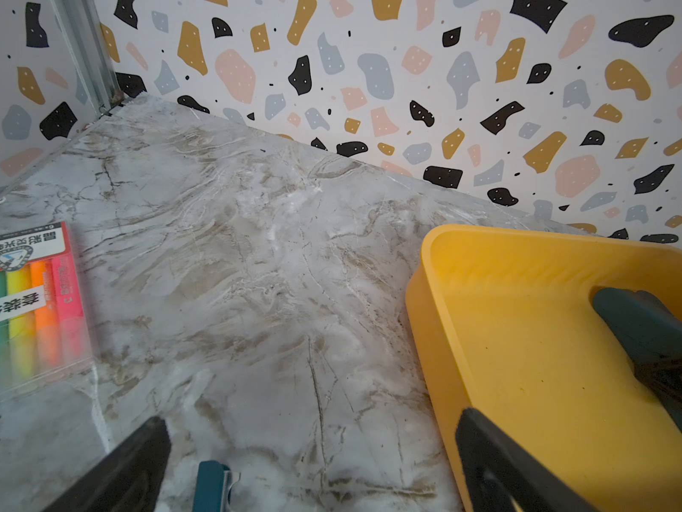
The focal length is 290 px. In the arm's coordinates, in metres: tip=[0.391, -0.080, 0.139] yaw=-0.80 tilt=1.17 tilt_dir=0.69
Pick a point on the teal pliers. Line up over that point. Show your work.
Teal pliers: at (647, 328)
Where the gripper would land: (270, 475)
Offset right in the picture ≈ 0.359 m
Offset up in the picture ≈ 0.117 m
Picture right, in the arm's axes = (cos(yaw), sin(yaw)) = (cos(-0.80), sin(-0.80)) = (0.697, -0.717)
Picture up, in the arm's axes = (-sin(yaw), cos(yaw)) = (0.717, 0.697)
Move = offset right · picture right + offset up · picture up = 0.359 · (0.697, -0.717) + 0.117 · (0.717, 0.697) = (0.334, -0.176) m
Goal = tip + move = (0.391, -0.080) + (0.334, -0.176) = (0.725, -0.256) m
Distance to move = √(0.334² + (-0.176)²) = 0.378 m
Lined up before moving (within 0.02 m)? 0.378 ≥ 0.02, so no
